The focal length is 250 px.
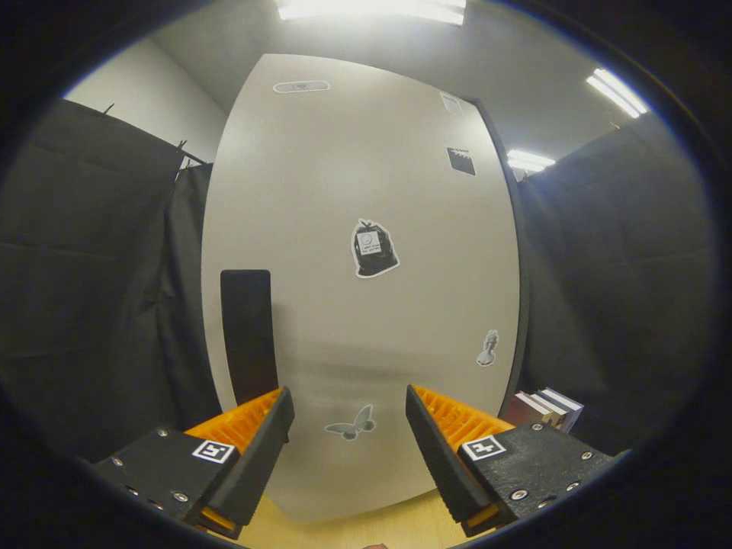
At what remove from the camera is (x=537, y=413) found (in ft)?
1.188

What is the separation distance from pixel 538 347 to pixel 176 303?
1504 mm

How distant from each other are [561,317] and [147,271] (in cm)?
168.4

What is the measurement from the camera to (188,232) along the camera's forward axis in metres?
0.878

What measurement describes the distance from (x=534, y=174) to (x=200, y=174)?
1.663m

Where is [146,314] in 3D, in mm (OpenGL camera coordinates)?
(-845, -167, -673)

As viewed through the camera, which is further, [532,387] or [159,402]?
[532,387]

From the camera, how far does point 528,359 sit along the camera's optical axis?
2.812 feet

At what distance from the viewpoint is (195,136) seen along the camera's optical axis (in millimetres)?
1204

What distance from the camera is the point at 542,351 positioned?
0.809 m

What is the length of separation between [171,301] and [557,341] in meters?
1.570

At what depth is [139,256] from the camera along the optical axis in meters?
0.685

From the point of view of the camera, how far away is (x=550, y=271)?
84.8cm

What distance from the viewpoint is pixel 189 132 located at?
1124mm

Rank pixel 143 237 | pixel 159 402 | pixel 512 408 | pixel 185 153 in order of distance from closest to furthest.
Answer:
pixel 512 408
pixel 159 402
pixel 143 237
pixel 185 153

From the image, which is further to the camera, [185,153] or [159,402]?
[185,153]

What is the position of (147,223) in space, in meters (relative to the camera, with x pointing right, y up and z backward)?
(-0.917, 0.264, -0.735)
